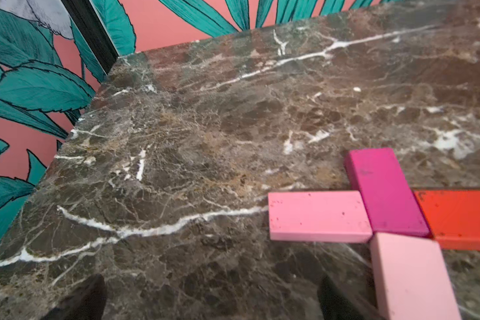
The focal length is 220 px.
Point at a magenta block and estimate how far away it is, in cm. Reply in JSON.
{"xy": [372, 165], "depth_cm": 15.9}
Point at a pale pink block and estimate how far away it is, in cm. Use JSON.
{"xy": [326, 216], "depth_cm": 14.6}
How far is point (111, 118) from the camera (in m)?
0.298
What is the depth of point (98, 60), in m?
0.428
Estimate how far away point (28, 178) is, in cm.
29.5
